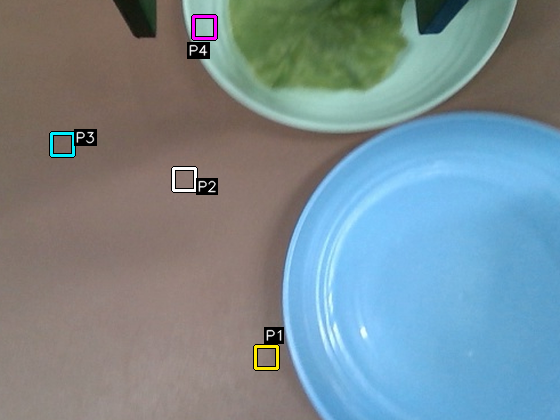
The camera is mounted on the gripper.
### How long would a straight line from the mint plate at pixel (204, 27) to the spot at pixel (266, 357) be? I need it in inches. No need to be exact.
8 in

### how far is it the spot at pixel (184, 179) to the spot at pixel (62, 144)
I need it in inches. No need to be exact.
4 in

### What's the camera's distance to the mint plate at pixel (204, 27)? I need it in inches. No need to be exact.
11 in

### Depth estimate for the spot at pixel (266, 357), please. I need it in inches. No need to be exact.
11 in

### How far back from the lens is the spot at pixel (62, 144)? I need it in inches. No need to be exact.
12 in

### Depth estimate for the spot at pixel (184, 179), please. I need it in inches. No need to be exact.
11 in

